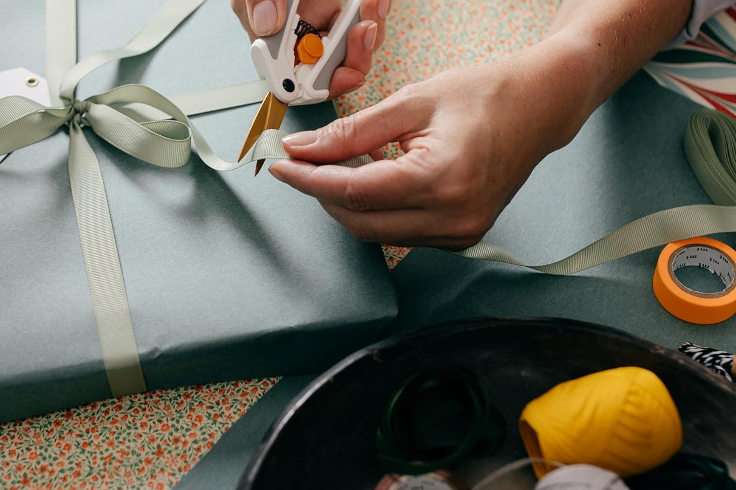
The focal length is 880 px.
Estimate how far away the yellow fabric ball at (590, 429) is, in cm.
47.9
